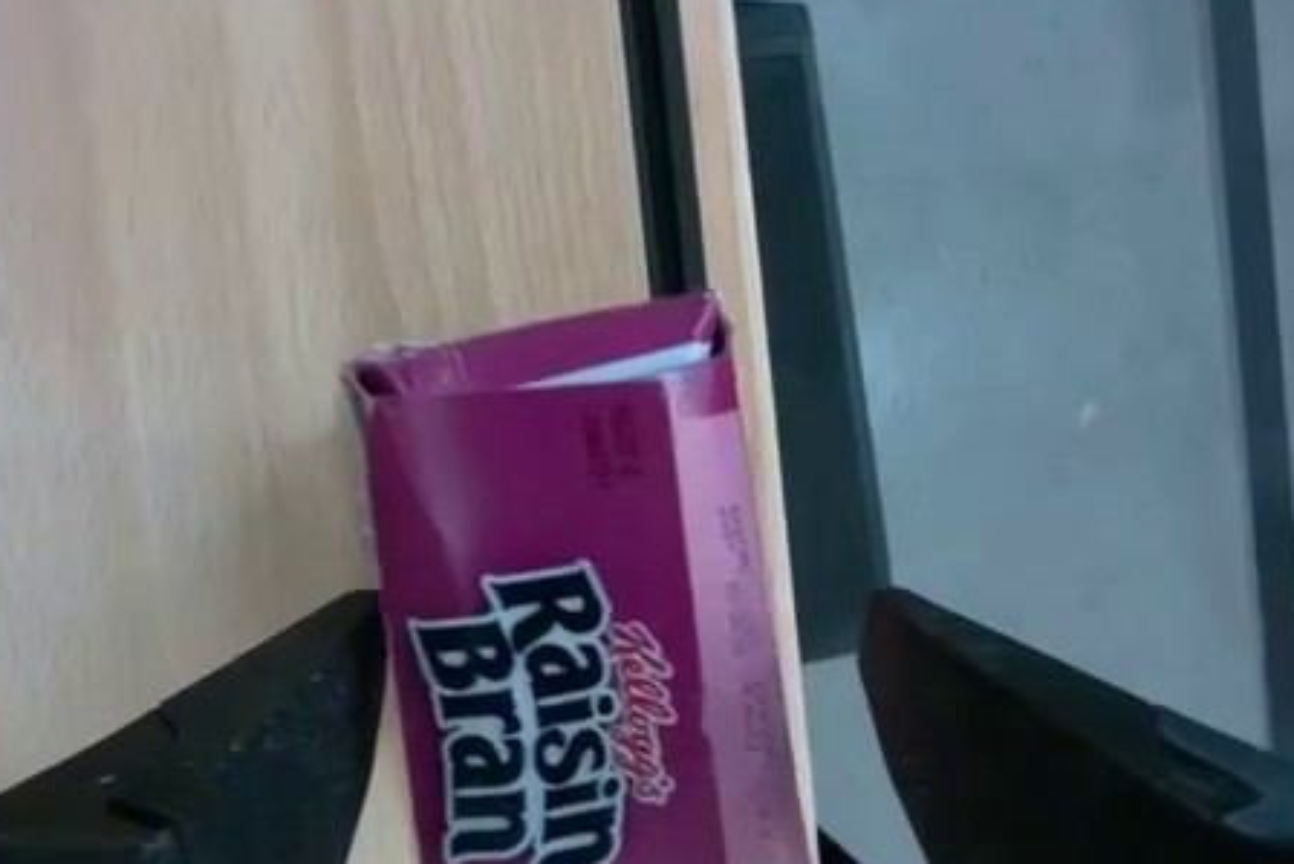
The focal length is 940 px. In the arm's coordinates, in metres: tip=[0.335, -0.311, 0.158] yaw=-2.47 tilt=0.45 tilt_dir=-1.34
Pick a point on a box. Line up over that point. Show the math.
Box: at (579, 686)
Going straight down, the gripper lands at: (647, 641)
Error right in the image ≈ -0.012 m
Error up in the image ≈ -0.002 m
Image right, in the arm's axes = (cos(yaw), sin(yaw)) = (cos(-2.47), sin(-2.47)) = (-0.783, -0.622)
Image up, in the arm's axes = (-sin(yaw), cos(yaw)) = (0.622, -0.783)
Move = error right × image right + error up × image up = -0.012 × (-0.783, -0.622) + (-0.002) × (0.622, -0.783) = (0.008, 0.009) m
New position = tip + move = (0.335, -0.311) + (0.008, 0.009) = (0.343, -0.302) m
Distance to move = √(0.008² + 0.009²) = 0.012 m
Lined up to begin with (within 0.02 m)? 0.012 < 0.02, so yes
